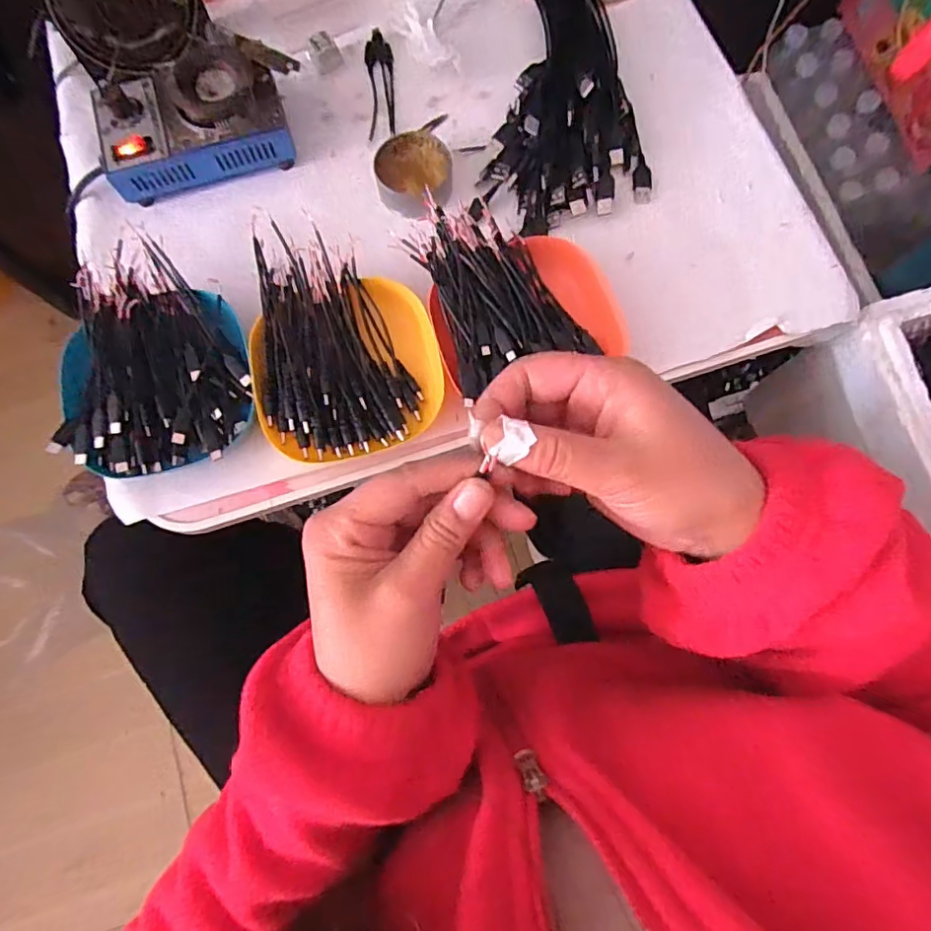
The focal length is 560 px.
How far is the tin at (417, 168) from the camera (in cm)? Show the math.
Opposite edges: (414, 130), (414, 217)
Actual size: about 7.4 cm
Apparent size = 217 - 130 = 87 px
Distance = focal length * actual size / apparent size = 560 * 7.4 / 87 = 47.6 cm
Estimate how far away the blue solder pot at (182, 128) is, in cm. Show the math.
Opposite edges: (93, 117), (286, 117)
Actual size: about 16.3 cm
Apparent size = 286 - 93 = 193 px
Distance = focal length * actual size / apparent size = 560 * 16.3 / 193 = 47.3 cm
